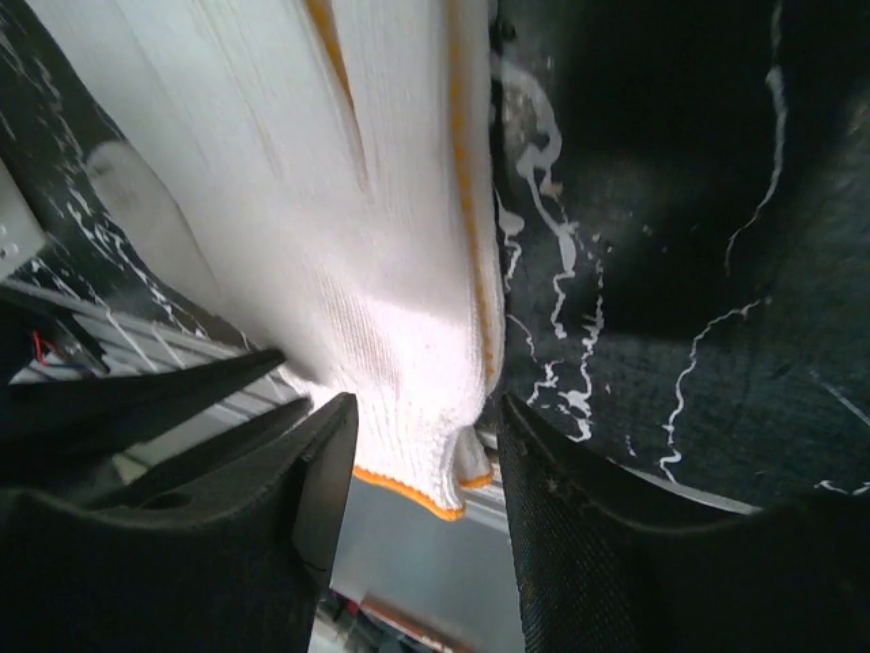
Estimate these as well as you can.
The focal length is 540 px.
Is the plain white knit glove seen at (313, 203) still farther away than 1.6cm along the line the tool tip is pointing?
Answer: yes
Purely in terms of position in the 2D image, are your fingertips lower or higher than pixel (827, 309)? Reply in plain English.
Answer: The fingertips are lower in the 2D image.
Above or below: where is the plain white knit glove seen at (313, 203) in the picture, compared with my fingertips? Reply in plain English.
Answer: The plain white knit glove seen at (313, 203) appears above the fingertips in the picture.
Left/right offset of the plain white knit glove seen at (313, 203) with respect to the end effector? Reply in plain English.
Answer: In the left-right direction, the plain white knit glove seen at (313, 203) is displaced from the claw by 31mm left.
